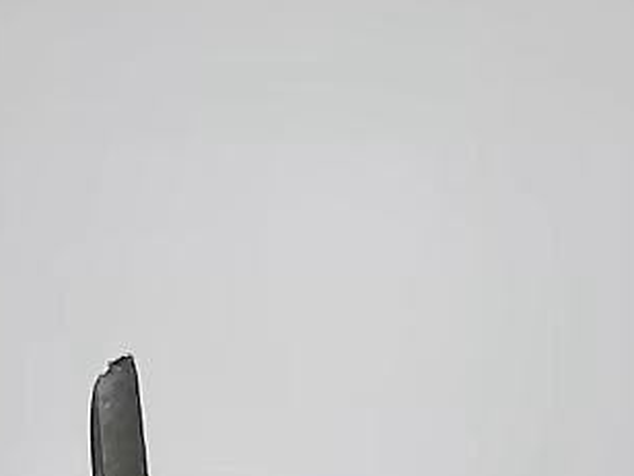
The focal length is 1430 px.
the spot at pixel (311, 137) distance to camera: 39.1 centimetres.
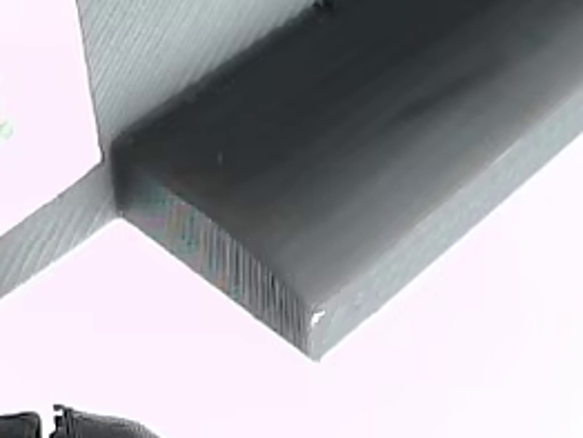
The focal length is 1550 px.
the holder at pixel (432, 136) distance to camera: 12.0 centimetres.
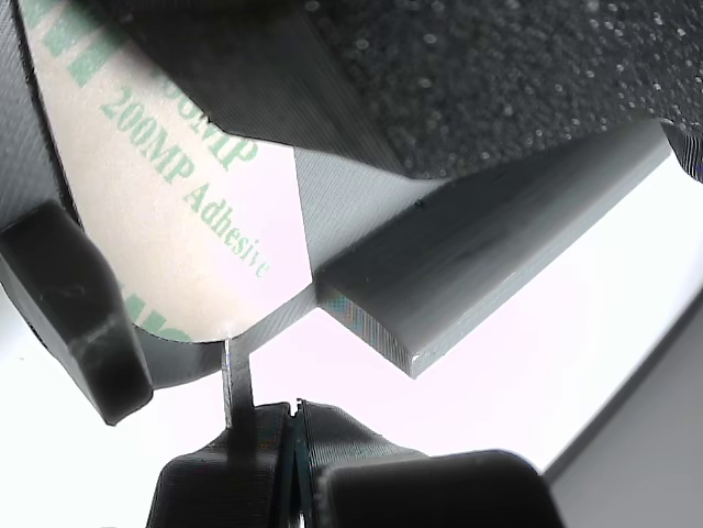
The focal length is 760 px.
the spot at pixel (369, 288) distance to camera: 11.7 centimetres.
